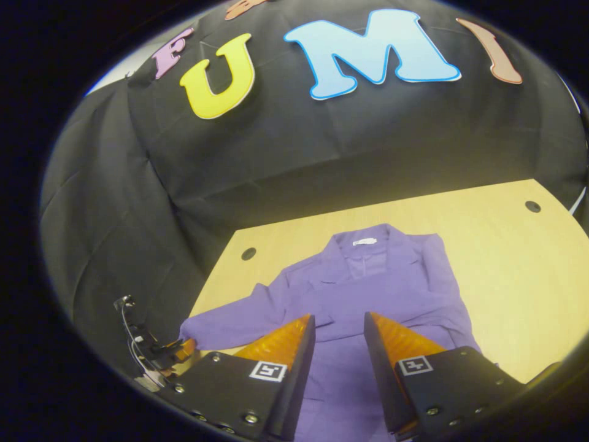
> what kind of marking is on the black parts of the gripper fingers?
black and white square tags
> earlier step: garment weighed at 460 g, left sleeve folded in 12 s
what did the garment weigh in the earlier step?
the garment weighed 460 g.
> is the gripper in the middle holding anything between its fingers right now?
no, nothing between them
> Let me know the depth of pixel <340, 283>.
approx. 36.4 cm
> For pixel <269, 359> and the purple garment near <369, 288>, whose distance to the camera is larger?
the purple garment near <369, 288>
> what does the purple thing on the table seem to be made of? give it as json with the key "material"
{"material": "fabric"}
> Report the depth value at pixel <300, 244>.
approx. 54.2 cm
> Which one is more distant from the lens: pixel <331, 283> or pixel <446, 289>?
pixel <331, 283>
